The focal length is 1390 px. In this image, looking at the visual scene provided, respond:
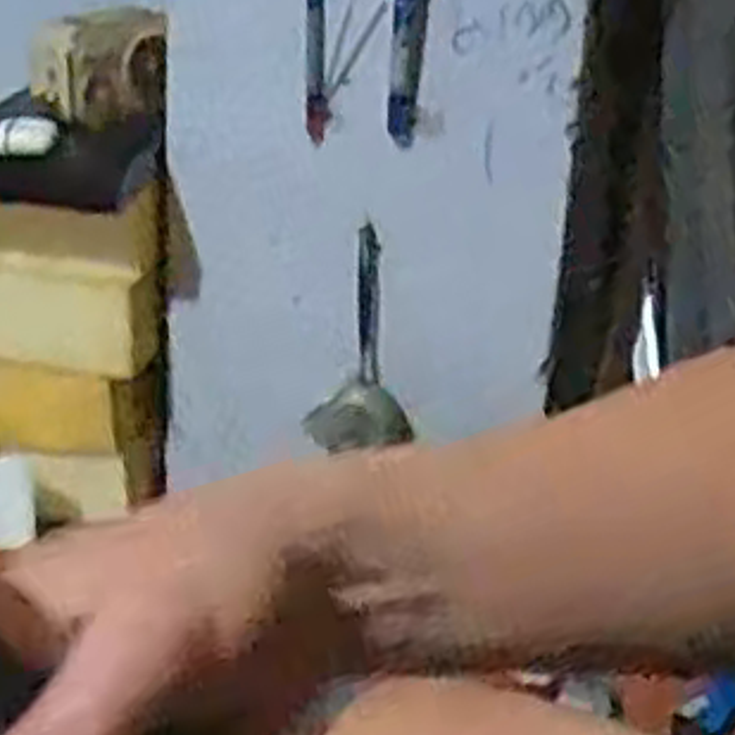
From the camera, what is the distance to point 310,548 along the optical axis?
36.2cm

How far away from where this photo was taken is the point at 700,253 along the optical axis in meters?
1.211

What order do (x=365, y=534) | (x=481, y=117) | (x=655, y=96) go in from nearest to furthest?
(x=365, y=534)
(x=481, y=117)
(x=655, y=96)

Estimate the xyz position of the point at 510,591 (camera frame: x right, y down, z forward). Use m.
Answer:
(0.040, 0.062, 0.392)

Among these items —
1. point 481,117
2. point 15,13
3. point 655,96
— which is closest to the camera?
point 481,117

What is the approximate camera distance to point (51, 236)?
1087mm

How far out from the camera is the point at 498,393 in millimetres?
1219

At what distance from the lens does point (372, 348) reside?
1.152m

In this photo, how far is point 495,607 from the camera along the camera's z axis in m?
0.392

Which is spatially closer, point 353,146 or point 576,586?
point 576,586

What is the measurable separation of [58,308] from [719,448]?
77.7cm

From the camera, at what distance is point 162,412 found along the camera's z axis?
1.163m

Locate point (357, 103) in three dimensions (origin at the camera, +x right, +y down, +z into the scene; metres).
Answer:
(-0.008, -0.209, 1.086)

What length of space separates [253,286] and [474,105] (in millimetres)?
233

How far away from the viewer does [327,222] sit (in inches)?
43.45

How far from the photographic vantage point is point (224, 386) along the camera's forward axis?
1.158 m

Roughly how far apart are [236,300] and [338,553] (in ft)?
2.571

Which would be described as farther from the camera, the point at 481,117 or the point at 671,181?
the point at 671,181

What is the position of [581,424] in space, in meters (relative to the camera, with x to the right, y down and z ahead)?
(0.065, 0.017, 0.424)

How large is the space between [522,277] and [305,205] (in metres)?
0.200

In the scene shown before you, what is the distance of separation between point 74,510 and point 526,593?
825 millimetres

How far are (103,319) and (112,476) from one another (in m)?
0.132
